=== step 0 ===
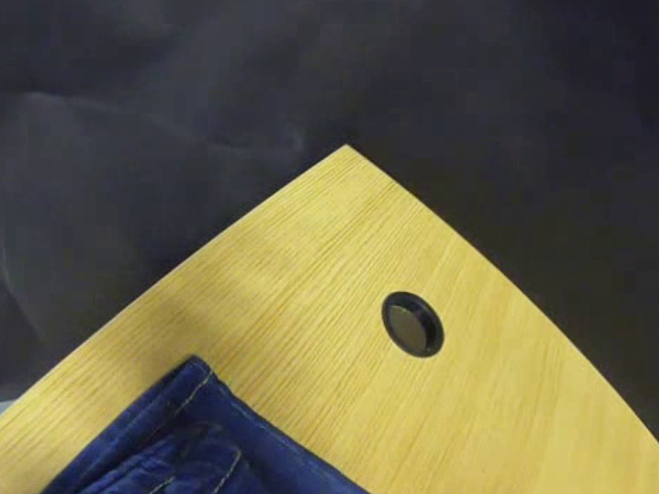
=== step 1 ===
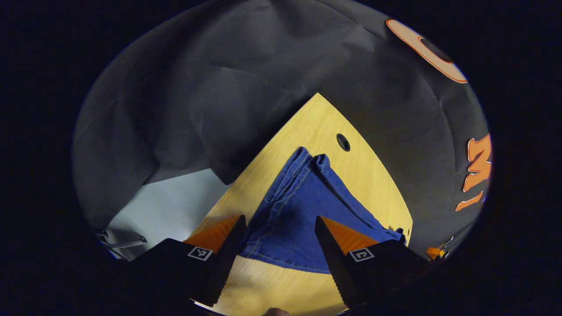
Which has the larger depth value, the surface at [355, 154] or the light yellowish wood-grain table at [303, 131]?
the surface at [355, 154]
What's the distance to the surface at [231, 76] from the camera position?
0.311 m
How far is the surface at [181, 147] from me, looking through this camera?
0.507 m
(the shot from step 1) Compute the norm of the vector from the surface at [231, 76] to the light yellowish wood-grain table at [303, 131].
0.280 m
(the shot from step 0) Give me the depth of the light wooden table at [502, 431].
0.279 m
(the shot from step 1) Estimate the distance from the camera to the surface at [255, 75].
0.326 m
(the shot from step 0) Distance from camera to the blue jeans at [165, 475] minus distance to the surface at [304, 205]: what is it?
-0.176 m
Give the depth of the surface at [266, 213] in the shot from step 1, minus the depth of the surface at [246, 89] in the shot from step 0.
-0.217 m
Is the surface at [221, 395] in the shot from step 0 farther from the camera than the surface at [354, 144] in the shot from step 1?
no
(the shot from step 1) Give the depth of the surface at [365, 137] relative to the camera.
0.423 m
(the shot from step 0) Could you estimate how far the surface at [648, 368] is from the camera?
0.355 m
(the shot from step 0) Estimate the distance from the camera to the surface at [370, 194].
0.380 m
